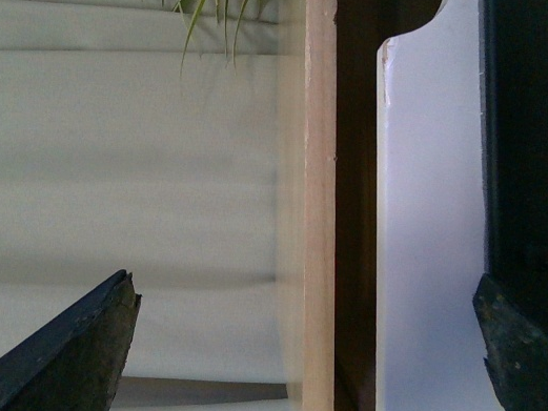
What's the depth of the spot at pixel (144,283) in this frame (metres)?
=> About 0.414 metres.
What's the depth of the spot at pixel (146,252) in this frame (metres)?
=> About 0.419 metres.
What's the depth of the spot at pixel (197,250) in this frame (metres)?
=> About 0.423 metres.
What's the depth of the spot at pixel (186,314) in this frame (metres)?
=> About 0.409 metres.
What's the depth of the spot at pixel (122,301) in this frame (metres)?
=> About 0.091 metres.
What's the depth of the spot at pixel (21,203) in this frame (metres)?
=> About 0.411 metres.
